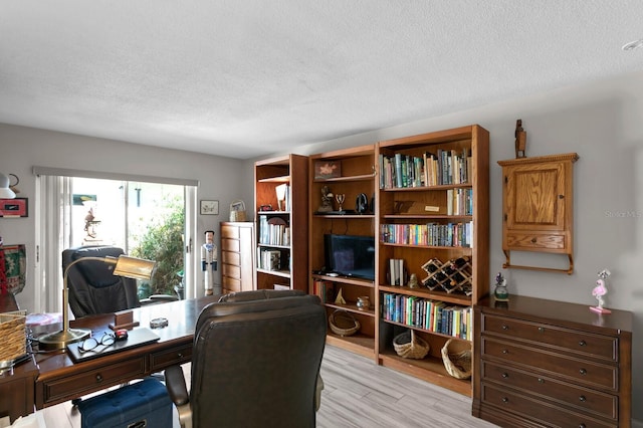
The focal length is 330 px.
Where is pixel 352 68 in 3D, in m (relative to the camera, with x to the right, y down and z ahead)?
(0.20, -0.93, 2.12)

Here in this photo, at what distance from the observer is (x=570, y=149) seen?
2467 millimetres

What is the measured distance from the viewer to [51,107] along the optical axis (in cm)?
283

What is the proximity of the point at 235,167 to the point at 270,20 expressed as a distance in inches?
155

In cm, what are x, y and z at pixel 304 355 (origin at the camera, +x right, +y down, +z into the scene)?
(-7, 59, 139)

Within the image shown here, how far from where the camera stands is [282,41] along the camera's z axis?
178cm

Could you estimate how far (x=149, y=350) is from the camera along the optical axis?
1.72m

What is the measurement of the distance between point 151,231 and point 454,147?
4.02m

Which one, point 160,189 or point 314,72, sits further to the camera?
point 160,189

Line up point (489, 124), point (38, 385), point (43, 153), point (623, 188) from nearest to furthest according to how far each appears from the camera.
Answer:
point (38, 385), point (623, 188), point (489, 124), point (43, 153)

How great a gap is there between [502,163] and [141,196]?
4.32 metres

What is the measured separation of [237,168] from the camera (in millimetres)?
5383

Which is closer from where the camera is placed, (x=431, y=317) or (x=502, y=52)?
(x=502, y=52)

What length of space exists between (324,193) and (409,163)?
123 cm

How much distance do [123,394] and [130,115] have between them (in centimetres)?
237

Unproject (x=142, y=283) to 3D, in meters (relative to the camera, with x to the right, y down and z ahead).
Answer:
(-2.52, 0.98, 4.64)

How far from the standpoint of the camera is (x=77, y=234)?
393 centimetres

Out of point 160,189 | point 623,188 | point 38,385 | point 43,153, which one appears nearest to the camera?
point 38,385

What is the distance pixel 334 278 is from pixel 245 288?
156 centimetres

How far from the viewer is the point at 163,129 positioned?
11.7ft

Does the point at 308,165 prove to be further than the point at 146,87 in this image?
Yes

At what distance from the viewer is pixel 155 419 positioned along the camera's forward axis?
6.01 ft

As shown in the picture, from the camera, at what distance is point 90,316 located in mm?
2188
